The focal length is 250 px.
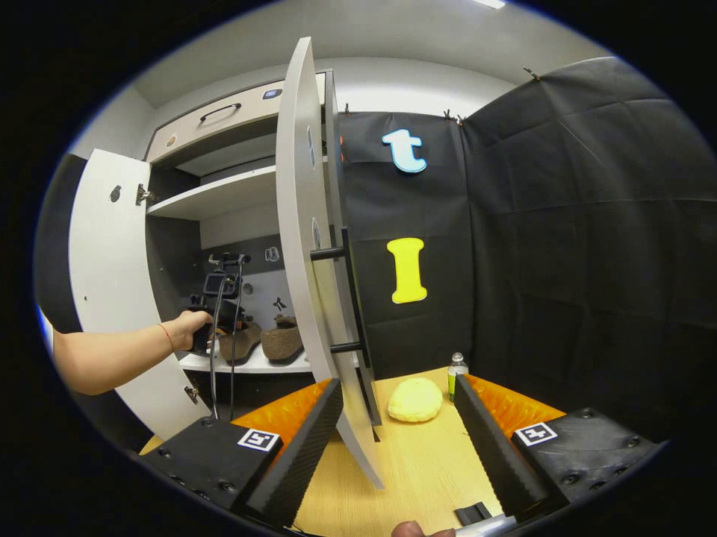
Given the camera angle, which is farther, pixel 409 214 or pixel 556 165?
pixel 409 214

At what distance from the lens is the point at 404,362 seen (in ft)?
3.482

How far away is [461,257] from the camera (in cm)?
105.9

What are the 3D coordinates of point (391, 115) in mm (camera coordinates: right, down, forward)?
(141, -920, 1021)

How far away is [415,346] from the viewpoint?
1.067 meters

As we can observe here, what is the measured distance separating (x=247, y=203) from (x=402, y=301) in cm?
77.7

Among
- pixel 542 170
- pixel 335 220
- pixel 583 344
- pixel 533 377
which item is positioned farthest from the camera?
pixel 533 377

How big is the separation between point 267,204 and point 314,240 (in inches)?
23.19

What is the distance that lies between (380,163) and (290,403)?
1118mm

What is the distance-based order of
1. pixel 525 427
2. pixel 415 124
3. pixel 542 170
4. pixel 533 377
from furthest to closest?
pixel 415 124, pixel 533 377, pixel 542 170, pixel 525 427

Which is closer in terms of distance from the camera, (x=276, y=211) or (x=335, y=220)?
(x=335, y=220)

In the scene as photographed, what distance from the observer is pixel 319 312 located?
0.659 feet

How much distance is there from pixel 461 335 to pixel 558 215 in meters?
0.800

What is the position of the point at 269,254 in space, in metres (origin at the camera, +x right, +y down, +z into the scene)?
(-0.288, -0.051, 0.732)

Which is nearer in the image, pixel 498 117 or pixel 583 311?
pixel 583 311

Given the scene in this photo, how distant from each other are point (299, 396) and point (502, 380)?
3.823ft

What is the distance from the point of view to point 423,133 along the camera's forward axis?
40.55 inches

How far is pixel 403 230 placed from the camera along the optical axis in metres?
1.037

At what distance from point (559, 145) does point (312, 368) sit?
0.945 metres

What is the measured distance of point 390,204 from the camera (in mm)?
1027

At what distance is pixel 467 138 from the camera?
980 millimetres

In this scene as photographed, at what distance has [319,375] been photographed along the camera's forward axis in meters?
0.181

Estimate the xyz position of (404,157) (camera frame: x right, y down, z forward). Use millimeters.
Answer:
(200, -598, 1009)
